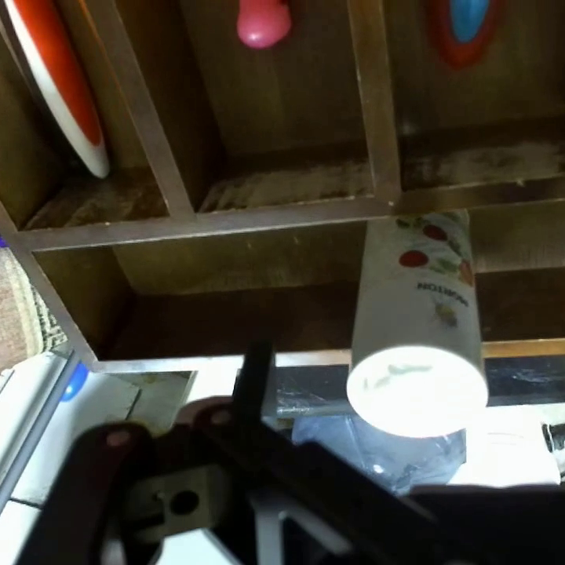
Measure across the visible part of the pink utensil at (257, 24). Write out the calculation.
True size ≈ 1.6 cm
Edges: (237, 24), (290, 24)
Size in pixels = 290 − 237 = 53 px
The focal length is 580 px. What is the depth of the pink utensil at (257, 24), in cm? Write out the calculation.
Distance = focal length × true size ÷ size in pixels = 580 × 1.6 ÷ 53 = 17.5 cm
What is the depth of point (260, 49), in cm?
19.5
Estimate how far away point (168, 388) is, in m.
1.252
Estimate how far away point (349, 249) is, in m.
0.248
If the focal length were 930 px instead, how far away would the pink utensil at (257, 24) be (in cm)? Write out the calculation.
Distance = focal length × true size ÷ size in pixels = 930 × 1.6 ÷ 53 = 28.1 cm
